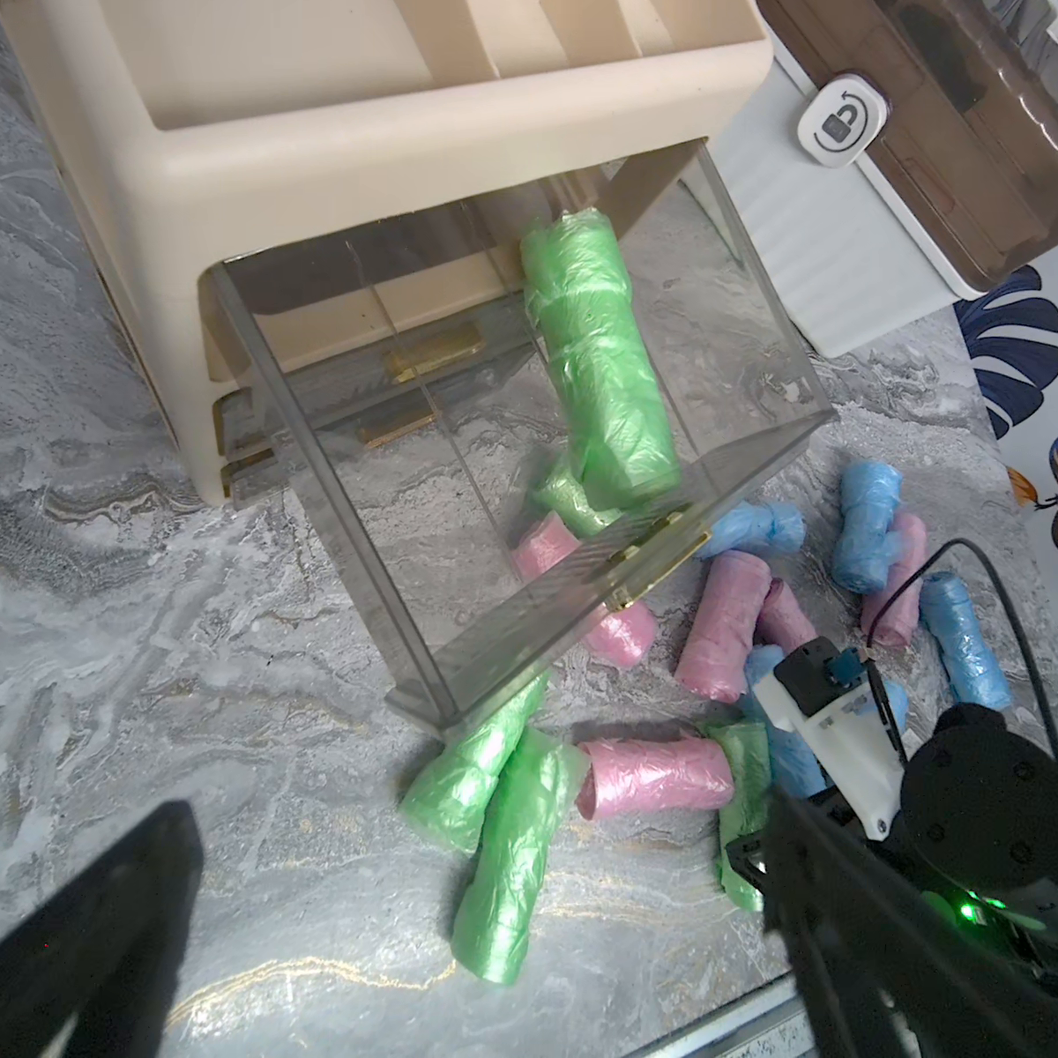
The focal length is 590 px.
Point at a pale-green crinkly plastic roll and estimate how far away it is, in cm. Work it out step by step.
Position in the image: (626, 468)
Opposite edges: (557, 222), (637, 501)
Apparent span = √((637 - 557)² + (501 - 222)²) = 290 px
Physical span ≈ 10.4 cm
Depth = focal length · physical span / apparent span = 590 · 10.4 / 290 = 21.2 cm
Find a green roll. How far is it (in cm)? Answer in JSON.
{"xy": [443, 806], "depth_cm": 31.9}
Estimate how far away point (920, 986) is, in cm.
6.8
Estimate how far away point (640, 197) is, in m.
0.242
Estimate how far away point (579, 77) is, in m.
0.159
